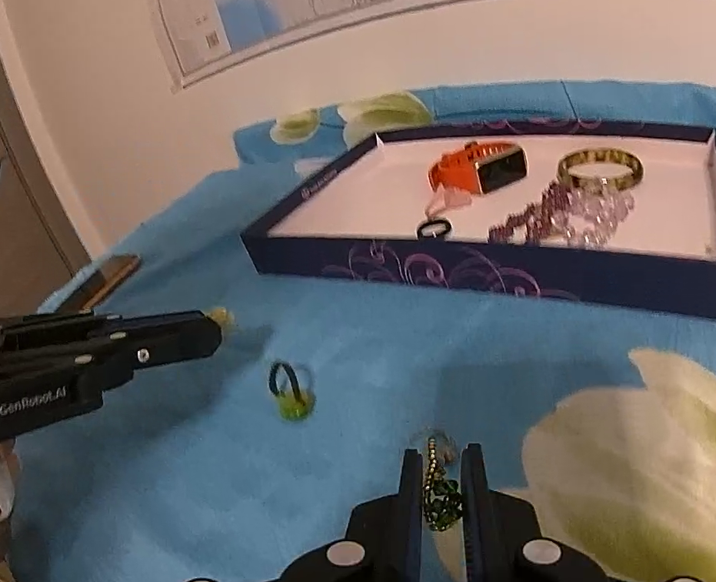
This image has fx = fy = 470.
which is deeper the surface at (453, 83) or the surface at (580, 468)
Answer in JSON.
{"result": "surface at (453, 83)"}
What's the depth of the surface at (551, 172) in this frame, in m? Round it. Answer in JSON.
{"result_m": 0.32}
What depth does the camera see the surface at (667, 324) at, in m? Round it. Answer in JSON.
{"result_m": 0.17}
